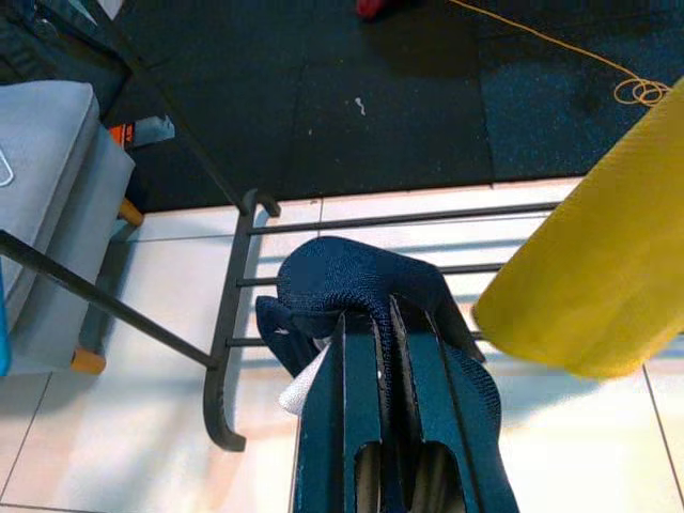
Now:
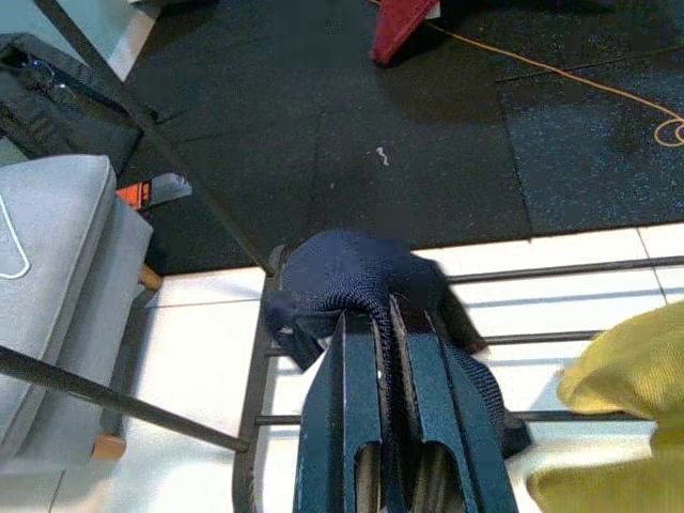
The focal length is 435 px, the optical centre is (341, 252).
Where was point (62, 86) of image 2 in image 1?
[45, 21]
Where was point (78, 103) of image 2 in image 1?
[61, 40]
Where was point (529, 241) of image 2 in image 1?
[491, 185]
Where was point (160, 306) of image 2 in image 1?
[141, 240]
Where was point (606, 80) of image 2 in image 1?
[575, 41]
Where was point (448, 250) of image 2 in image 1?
[415, 192]
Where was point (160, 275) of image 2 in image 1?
[142, 212]
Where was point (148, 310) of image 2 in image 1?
[128, 243]
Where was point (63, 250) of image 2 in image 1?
[46, 166]
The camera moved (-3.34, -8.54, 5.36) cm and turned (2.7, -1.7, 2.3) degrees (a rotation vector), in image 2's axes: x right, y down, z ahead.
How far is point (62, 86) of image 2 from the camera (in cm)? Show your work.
Match in image 1: (45, 21)
Lens distortion: small
Corrected for the turn = (45, 21) rotated by (-2.7, 1.7, -2.3) degrees = (62, 62)
Parallax in y = 62 − 86 = -24 px
Pixels from centre = 62 − 252 = -190 px
Depth = (focal length × move down − pixels from centre × move ahead) ÷ parallax = (435 × (-8.54) − (-190) × 5.36) ÷ (-24) = (-3714.9 − (-1018.4)) ÷ (-24) = -2696.5 ÷ (-24) = 112.4 cm
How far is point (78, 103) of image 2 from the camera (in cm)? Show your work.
Match in image 1: (61, 40)
Lens distortion: small
Corrected for the turn = (61, 40) rotated by (-2.7, 1.7, -2.3) degrees = (77, 79)
Parallax in y = 79 − 103 = -24 px
Pixels from centre = 79 − 252 = -173 px
Depth = (focal length × move down − pixels from centre × move ahead) ÷ parallax = (435 × (-8.54) − (-173) × 5.36) ÷ (-24) = (-3714.9 − (-927.28)) ÷ (-24) = -2787.62 ÷ (-24) = 116.2 cm
